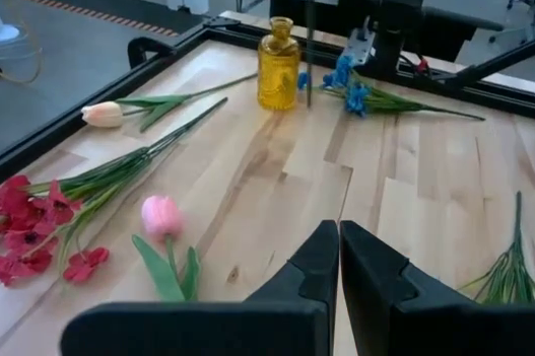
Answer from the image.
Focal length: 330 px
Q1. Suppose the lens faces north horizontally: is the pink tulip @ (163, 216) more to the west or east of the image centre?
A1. west

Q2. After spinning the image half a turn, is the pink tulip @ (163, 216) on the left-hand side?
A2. no

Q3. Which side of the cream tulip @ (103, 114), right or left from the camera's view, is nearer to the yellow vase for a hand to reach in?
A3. right

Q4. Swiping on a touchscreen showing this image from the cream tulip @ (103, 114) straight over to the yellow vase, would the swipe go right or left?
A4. right

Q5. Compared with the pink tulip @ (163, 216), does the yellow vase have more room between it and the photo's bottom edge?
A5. yes

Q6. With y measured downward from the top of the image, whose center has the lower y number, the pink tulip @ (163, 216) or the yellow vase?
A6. the yellow vase

